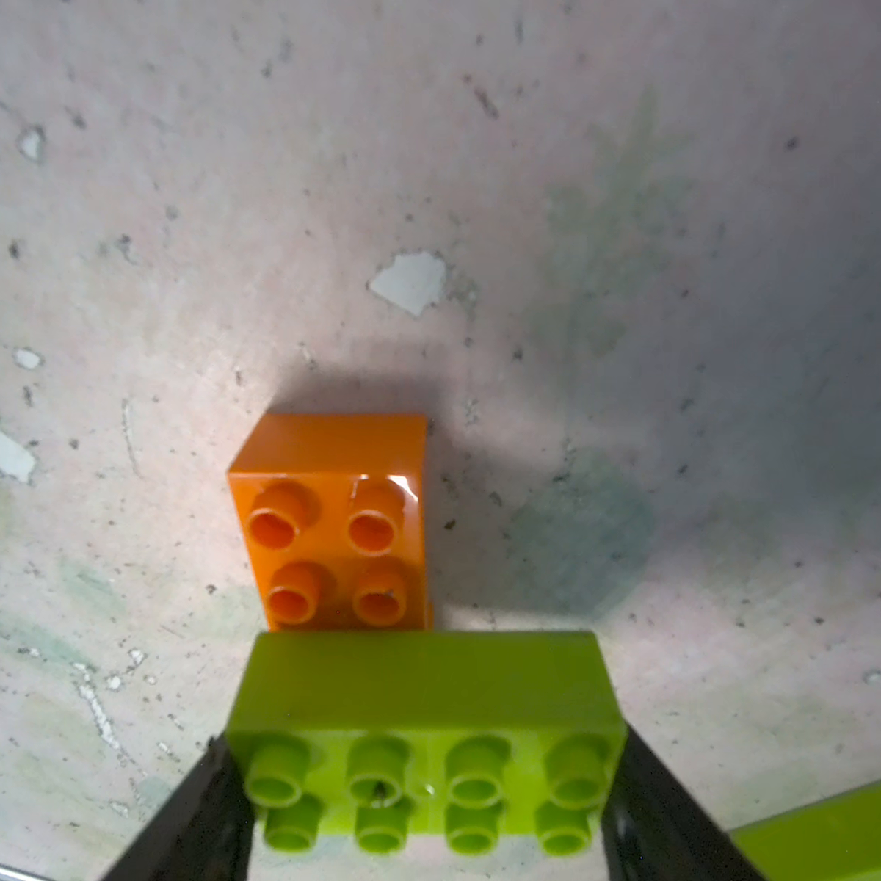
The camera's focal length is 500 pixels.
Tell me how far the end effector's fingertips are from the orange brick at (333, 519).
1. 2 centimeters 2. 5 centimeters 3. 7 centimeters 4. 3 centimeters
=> 2
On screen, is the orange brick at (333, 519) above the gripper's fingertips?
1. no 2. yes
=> 2
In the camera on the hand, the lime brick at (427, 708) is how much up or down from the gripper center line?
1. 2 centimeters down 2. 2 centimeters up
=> 2
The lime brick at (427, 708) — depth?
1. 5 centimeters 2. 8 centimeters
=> 2
